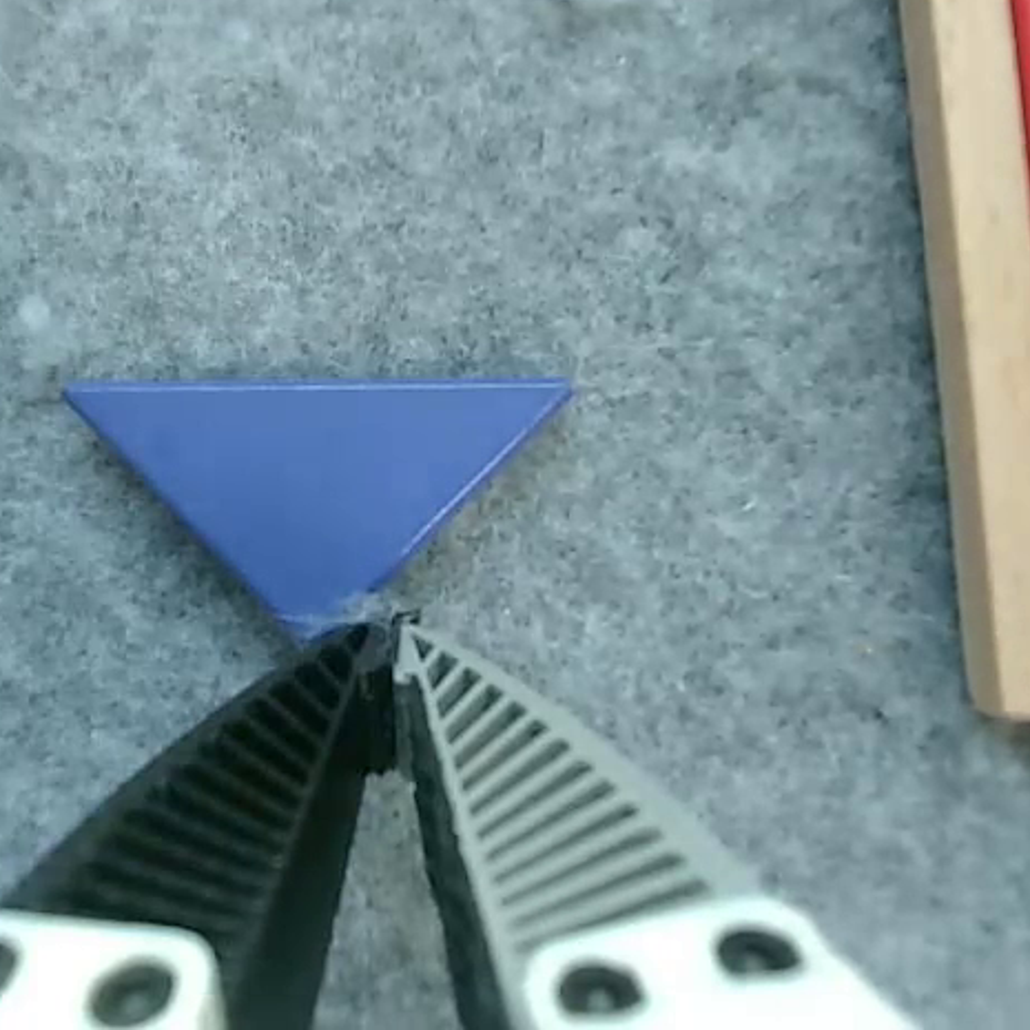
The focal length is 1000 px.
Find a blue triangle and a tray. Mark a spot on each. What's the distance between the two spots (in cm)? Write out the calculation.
Blue triangle: at (315, 468), depth ≈ 12.1 cm
Tray: at (958, 413), depth ≈ 11.9 cm
Gap across the image ≈ 7.7 cm
Depth gap = 12.1 − 11.9 = 0.2 cm
Straight-line distance = √(gap across the image² + depth gap²) = √(7.7² + 0.2²) = 7.7 cm
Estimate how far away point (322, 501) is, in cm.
12.1
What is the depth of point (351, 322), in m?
0.128
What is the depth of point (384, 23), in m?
0.129
